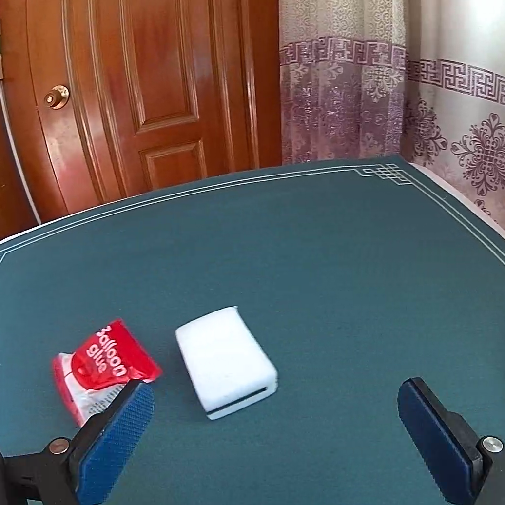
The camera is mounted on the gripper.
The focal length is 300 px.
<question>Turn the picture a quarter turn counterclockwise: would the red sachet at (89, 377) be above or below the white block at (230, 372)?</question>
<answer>below</answer>
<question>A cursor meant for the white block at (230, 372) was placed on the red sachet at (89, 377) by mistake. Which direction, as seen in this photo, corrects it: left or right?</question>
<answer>right</answer>
